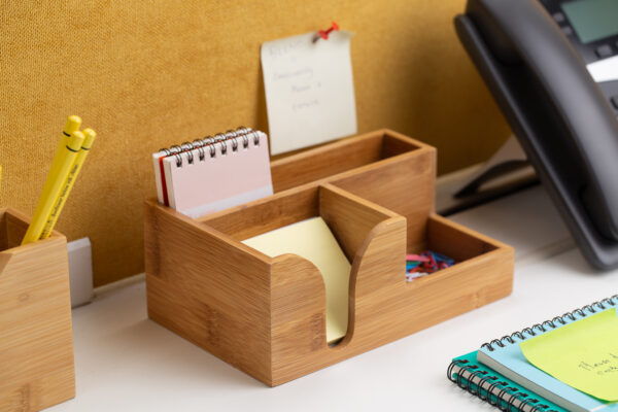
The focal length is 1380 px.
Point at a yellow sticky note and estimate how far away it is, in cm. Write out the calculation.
Position in the image: (320, 256)
Endpoints: (287, 226), (346, 331)
Span in the image = √((346 - 287)² + (331 - 226)²) = 120 px
Actual span ≈ 8.6 cm
Distance = focal length × actual span / span in the image = 1380 × 8.6 / 120 = 98.9 cm
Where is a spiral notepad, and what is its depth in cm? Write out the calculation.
Position in the image: (213, 172)
Endpoints: (157, 185), (268, 160)
Span in the image = √((268 - 157)² + (185 - 160)²) = 114 px
Actual span ≈ 8.0 cm
Distance = focal length × actual span / span in the image = 1380 × 8.0 / 114 = 96.8 cm
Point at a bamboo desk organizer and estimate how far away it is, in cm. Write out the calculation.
Position in the image: (294, 287)
Endpoints: (148, 297), (510, 247)
Span in the image = √((510 - 148)² + (297 - 247)²) = 365 px
Actual span ≈ 25.4 cm
Distance = focal length × actual span / span in the image = 1380 × 25.4 / 365 = 96.0 cm
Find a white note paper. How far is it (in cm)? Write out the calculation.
Position in the image: (308, 90)
Endpoints: (303, 146), (314, 33)
Span in the image = √((314 - 303)² + (146 - 33)²) = 114 px
Actual span ≈ 9.2 cm
Distance = focal length × actual span / span in the image = 1380 × 9.2 / 114 = 111.4 cm
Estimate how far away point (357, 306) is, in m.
0.931
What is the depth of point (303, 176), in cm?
106.7
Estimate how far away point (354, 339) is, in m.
0.938
